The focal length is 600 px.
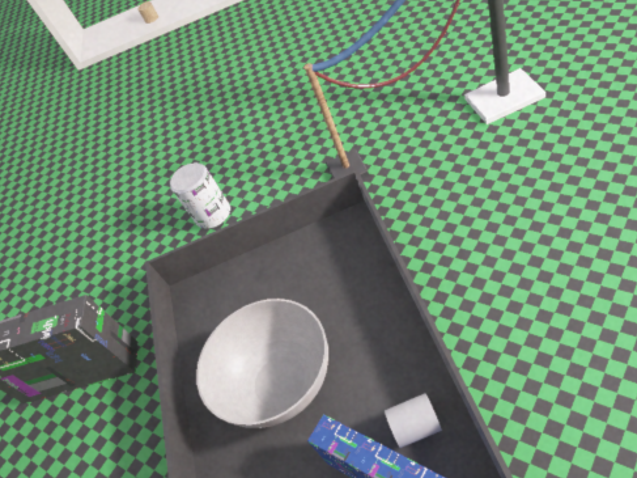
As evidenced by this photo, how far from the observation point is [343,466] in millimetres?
736

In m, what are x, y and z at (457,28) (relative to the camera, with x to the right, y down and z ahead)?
(0.303, -0.459, 1.318)

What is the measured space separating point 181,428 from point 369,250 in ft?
1.331

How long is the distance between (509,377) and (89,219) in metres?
0.927

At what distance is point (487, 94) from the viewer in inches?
44.60

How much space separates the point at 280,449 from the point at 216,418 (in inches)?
4.75

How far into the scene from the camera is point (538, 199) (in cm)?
96.4

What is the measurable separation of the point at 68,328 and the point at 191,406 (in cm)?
21.7

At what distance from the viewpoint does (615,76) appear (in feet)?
3.547

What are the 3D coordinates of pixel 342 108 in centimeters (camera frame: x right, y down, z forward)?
(5.0, -27.4, 126.8)

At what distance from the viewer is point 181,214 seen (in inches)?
47.80

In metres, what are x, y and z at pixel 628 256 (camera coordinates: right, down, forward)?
(0.446, 0.024, 0.852)

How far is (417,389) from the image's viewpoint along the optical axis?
0.822 meters

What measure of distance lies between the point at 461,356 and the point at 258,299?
35.5 centimetres

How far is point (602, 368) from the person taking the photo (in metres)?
0.764

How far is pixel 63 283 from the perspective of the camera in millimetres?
1193

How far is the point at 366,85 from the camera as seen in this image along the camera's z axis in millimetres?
1021
